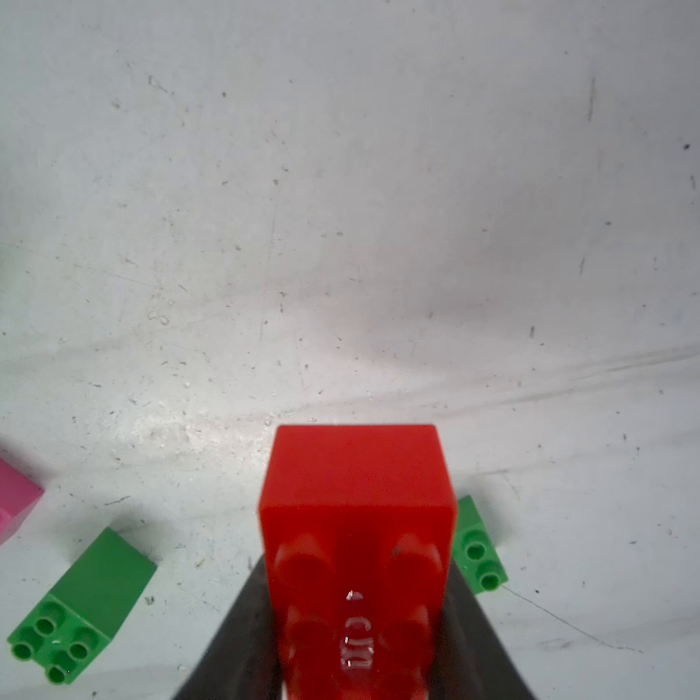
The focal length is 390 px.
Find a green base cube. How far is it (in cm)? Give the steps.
Position in the image: (75, 620)
Edge pixels: (55, 584), (113, 636)
Size in pixels = √((113 − 55)² + (636 − 584)²) = 78 px
Actual size ≈ 3.1 cm
Depth = focal length × actual size ÷ size in pixels = 390 × 3.1 ÷ 78 = 15.5 cm
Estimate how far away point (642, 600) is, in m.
0.20
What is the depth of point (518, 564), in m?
0.20
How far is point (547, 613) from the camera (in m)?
0.20
